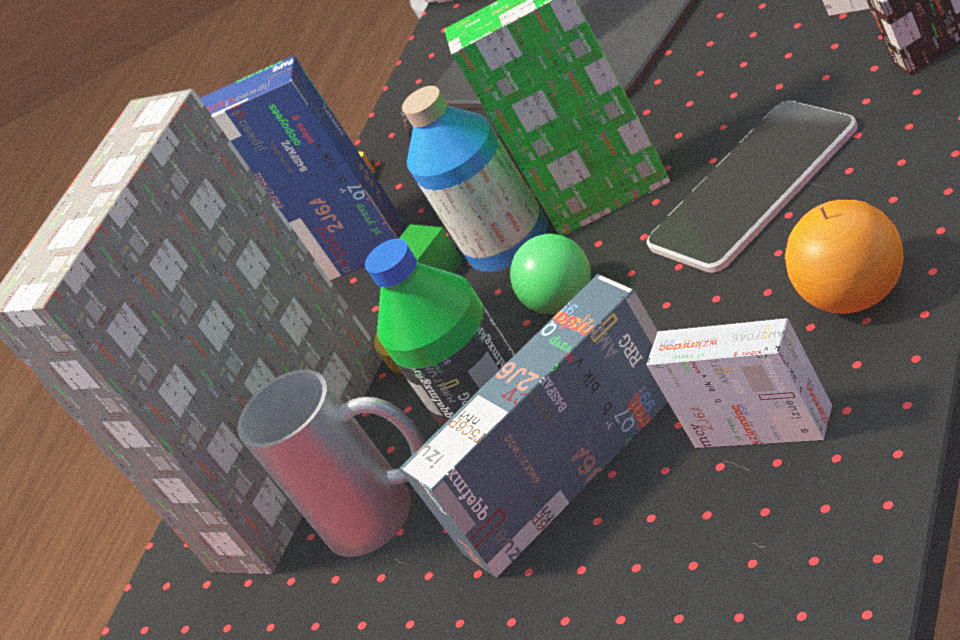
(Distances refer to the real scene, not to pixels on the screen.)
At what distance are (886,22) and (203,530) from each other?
592 mm

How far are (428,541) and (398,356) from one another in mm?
127

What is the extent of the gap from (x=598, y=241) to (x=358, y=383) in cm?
20.5

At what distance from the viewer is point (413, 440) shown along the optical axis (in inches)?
44.73

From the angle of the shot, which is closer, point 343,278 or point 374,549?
point 374,549

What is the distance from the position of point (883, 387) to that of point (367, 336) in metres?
0.408

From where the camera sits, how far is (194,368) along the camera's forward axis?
1.146 m

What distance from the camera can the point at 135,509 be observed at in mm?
2755

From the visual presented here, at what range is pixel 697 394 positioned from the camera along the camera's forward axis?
1053 mm

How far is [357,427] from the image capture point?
1.143 m

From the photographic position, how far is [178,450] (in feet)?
3.704

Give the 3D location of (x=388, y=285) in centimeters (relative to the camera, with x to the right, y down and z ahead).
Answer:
(-5.7, -2.2, 109.3)

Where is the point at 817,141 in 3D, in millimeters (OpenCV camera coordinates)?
(239, -126, 1242)

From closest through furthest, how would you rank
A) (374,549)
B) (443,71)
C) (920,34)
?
(374,549), (920,34), (443,71)

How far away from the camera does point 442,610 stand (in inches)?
43.15

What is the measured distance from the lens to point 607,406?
110.4 centimetres

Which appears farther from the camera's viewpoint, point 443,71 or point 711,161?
point 443,71
